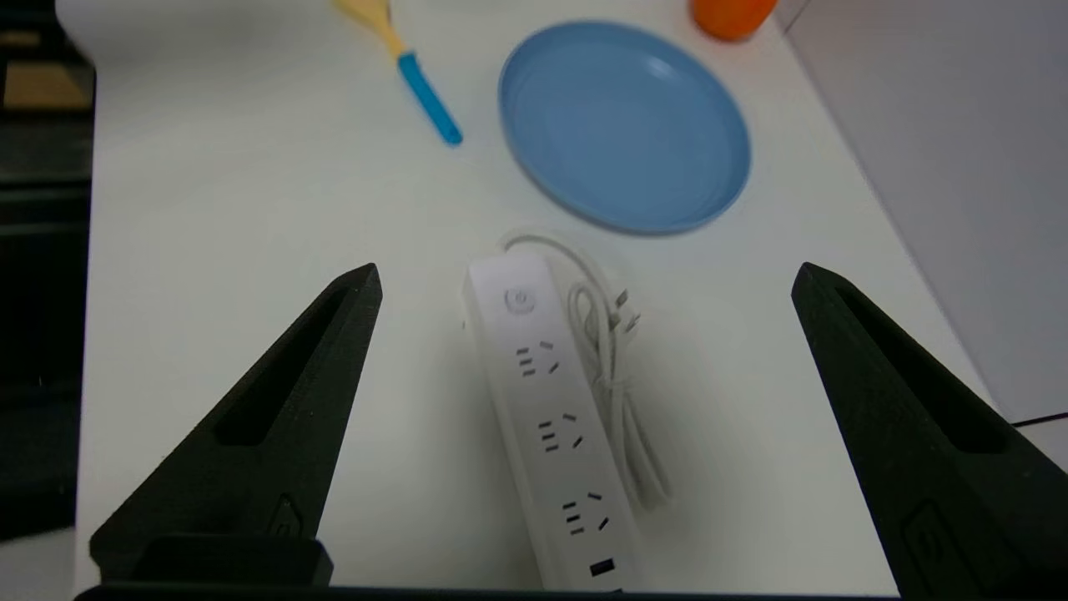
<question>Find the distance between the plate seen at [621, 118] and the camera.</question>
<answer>Looks like 43.9 cm.</answer>
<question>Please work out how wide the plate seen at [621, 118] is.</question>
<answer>It measures about 20.1 cm.</answer>
